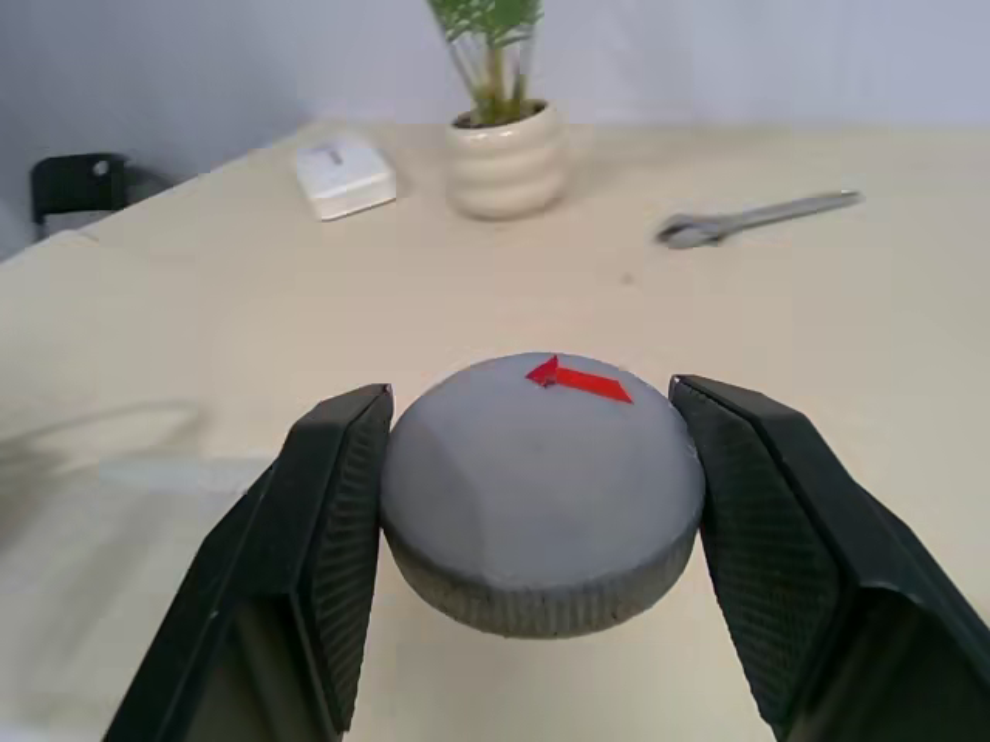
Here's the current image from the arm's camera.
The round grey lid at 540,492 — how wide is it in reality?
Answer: 4.4 cm.
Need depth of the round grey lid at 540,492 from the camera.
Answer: 8.1 cm.
